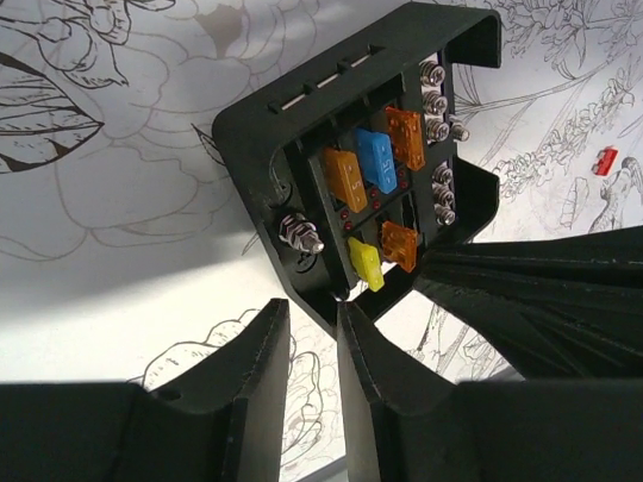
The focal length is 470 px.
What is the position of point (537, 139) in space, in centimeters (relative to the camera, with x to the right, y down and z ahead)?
(11.8, -5.5, 25.5)

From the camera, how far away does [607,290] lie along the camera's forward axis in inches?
4.87

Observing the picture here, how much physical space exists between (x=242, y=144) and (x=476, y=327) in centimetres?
9.9

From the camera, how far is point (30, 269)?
120 millimetres

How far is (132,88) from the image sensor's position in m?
0.117

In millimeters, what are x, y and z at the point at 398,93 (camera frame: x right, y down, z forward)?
(22, -43, 137)

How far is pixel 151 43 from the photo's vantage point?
11.5 cm

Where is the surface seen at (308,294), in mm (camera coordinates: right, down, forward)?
(-5, 19, 167)

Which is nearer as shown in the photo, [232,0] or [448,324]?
[232,0]

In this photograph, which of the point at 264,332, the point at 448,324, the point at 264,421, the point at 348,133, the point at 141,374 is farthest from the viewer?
the point at 448,324

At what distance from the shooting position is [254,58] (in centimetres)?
13.3

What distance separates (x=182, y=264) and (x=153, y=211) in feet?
0.073

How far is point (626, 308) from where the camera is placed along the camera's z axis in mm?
119

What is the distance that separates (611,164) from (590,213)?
42 millimetres

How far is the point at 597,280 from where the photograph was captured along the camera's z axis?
0.131m

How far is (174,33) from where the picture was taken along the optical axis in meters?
0.117

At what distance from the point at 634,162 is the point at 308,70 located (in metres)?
0.336

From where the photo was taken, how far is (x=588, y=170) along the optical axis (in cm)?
31.6

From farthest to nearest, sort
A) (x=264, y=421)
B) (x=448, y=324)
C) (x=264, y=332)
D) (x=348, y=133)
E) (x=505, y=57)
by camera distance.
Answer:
(x=448, y=324) → (x=505, y=57) → (x=348, y=133) → (x=264, y=332) → (x=264, y=421)

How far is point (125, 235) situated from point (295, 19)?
7.9 cm

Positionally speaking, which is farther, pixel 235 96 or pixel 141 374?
pixel 141 374

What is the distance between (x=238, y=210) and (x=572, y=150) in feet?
0.752

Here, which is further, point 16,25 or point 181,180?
point 181,180
